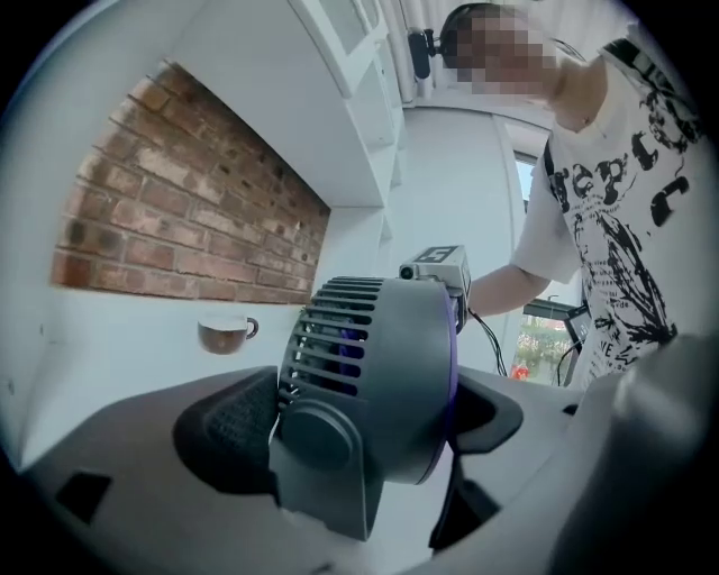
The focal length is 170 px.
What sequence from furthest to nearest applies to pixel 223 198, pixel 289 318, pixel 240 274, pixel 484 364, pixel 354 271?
pixel 484 364 > pixel 354 271 > pixel 289 318 > pixel 240 274 > pixel 223 198

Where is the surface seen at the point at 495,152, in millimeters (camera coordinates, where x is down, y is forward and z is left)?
(-1064, 921, -1081)

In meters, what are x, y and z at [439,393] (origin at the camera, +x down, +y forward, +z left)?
(0.050, 0.067, -0.037)

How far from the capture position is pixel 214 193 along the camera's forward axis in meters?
0.318

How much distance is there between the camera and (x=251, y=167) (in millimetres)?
391

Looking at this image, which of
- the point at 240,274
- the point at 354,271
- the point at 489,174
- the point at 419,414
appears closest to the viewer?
the point at 419,414

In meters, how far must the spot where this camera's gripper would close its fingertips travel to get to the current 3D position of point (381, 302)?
0.046

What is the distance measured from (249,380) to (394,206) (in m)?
1.079

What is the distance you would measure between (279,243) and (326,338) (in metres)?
0.596

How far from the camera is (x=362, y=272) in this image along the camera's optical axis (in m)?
0.632

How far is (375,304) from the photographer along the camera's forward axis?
0.095m

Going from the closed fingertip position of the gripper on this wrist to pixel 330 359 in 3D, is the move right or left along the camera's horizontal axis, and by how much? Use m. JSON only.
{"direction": "left", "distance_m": 0.023}

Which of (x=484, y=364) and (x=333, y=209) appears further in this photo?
(x=484, y=364)

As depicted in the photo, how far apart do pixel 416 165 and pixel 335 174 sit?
0.897 metres

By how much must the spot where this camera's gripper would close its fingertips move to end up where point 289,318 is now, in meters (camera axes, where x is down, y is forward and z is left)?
(0.056, 0.423, 0.242)

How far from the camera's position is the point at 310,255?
0.782 meters

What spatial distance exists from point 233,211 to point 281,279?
308 millimetres

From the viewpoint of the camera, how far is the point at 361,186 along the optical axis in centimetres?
52.6

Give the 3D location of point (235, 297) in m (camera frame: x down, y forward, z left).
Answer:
(0.035, 0.446, 0.377)

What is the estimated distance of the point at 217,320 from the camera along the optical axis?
27.5 cm

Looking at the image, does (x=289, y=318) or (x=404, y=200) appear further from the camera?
(x=404, y=200)

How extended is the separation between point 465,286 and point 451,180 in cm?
116.2

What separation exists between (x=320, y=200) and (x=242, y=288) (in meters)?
0.540

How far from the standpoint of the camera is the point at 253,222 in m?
0.458

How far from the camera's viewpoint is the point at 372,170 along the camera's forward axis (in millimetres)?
434

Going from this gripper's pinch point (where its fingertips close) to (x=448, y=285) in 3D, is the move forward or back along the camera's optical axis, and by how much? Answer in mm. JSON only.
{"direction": "forward", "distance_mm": 95}

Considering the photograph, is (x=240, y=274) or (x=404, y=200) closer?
(x=240, y=274)
